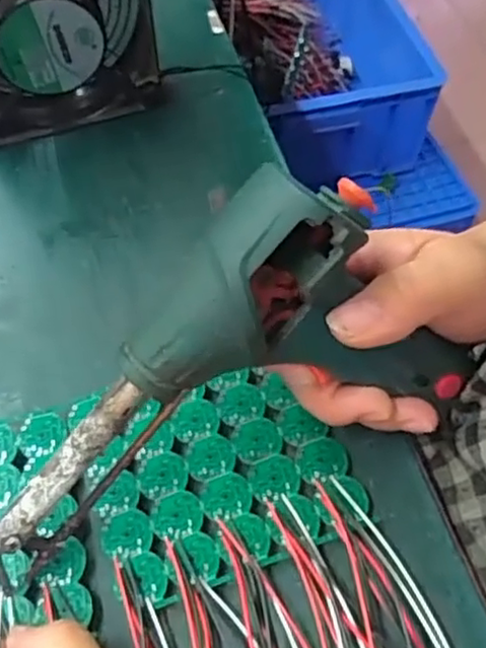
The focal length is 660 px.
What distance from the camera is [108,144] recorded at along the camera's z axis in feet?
1.337

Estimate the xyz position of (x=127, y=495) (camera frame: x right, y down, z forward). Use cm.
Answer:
(-4.9, 7.2, 27.9)

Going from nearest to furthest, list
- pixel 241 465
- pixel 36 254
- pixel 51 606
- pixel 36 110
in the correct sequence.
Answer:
1. pixel 51 606
2. pixel 241 465
3. pixel 36 254
4. pixel 36 110

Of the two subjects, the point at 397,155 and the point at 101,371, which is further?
the point at 397,155

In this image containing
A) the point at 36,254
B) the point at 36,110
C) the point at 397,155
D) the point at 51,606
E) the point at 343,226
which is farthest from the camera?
the point at 397,155

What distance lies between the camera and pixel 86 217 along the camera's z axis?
37.0 centimetres

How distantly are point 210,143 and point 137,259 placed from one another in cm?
9.9

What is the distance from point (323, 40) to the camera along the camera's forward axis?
44.24 inches

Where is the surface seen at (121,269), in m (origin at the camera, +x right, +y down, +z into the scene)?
(-0.066, -0.030, 0.352)

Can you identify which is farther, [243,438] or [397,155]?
[397,155]

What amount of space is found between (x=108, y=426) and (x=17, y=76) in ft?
0.776

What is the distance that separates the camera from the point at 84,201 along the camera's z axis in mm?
377

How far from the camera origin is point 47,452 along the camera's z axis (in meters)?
0.285

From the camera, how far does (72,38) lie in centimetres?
35.3

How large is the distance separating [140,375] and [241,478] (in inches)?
3.51

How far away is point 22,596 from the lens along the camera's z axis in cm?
25.7

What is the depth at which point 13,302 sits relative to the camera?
337 millimetres

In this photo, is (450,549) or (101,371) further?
(101,371)

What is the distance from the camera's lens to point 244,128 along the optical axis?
1.324 ft

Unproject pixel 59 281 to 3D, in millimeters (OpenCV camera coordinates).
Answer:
(-98, -23, 346)

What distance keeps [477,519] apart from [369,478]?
0.045 metres

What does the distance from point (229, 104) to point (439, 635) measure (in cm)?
31.3

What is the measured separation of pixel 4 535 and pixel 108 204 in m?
0.203
